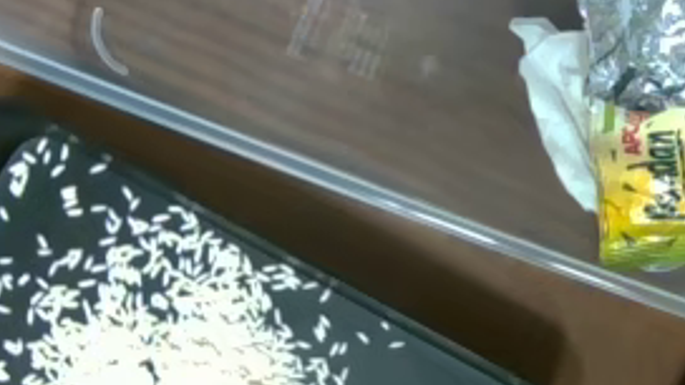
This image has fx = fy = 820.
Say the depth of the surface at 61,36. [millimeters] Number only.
376
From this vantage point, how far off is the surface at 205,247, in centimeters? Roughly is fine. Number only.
36
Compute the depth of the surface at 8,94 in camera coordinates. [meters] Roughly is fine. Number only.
0.38
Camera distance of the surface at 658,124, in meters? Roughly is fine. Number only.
0.31
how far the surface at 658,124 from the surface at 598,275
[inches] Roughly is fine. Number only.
3
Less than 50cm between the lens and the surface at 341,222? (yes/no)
yes
